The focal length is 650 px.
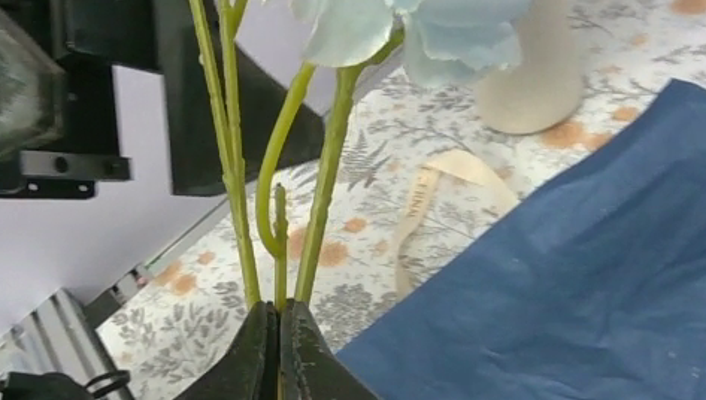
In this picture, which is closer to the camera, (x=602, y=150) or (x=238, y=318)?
(x=602, y=150)

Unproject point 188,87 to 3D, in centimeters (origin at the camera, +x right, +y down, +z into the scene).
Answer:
(-6.0, -4.1, 23.1)

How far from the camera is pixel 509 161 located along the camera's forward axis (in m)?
0.62

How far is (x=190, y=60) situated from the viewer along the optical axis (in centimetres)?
23.2

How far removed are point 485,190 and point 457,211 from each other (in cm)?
3.3

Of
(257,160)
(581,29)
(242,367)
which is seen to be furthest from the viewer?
(581,29)

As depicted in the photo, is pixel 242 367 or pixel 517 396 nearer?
pixel 242 367

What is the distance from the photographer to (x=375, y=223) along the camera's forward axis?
2.084ft

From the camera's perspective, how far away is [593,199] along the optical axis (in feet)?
1.74

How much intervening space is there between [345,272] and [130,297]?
0.918 ft

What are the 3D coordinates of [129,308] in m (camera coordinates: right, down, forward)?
(-0.247, 0.119, 0.684)

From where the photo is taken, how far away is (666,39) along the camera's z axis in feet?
2.17

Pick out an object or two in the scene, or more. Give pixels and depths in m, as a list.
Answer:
- off-white vase [541,73]: 0.593 m

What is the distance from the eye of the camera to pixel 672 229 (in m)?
0.49

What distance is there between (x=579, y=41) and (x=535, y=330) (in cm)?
35.4

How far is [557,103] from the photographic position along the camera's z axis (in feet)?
2.02

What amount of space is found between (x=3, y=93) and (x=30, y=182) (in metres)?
0.09

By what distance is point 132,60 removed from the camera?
0.779ft
